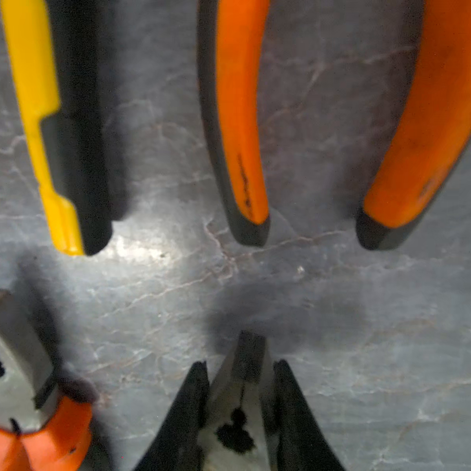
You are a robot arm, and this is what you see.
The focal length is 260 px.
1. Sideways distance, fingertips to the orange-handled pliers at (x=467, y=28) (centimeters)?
right by 4.1 cm
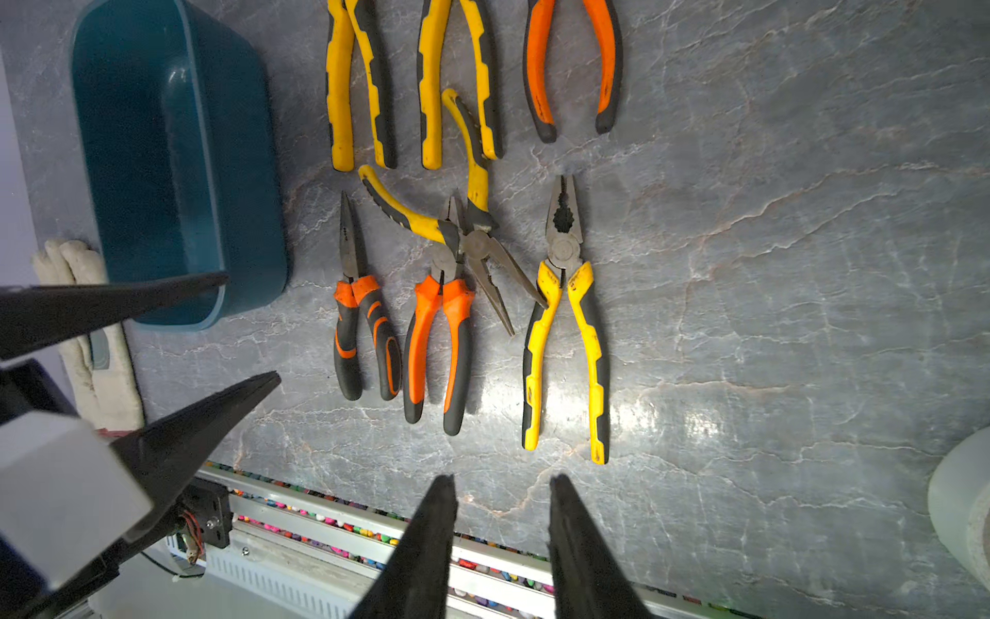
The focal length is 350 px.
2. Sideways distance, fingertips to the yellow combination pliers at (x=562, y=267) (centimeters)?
right by 4.0 cm
